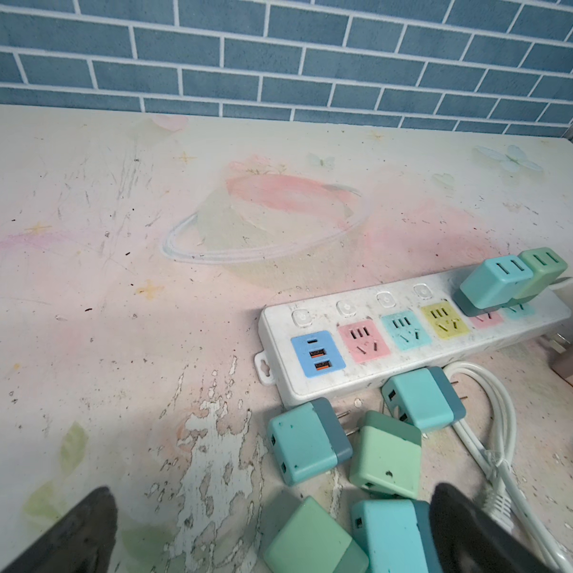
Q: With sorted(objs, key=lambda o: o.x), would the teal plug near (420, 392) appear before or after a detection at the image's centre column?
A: after
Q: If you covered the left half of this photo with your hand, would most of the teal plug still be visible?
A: yes
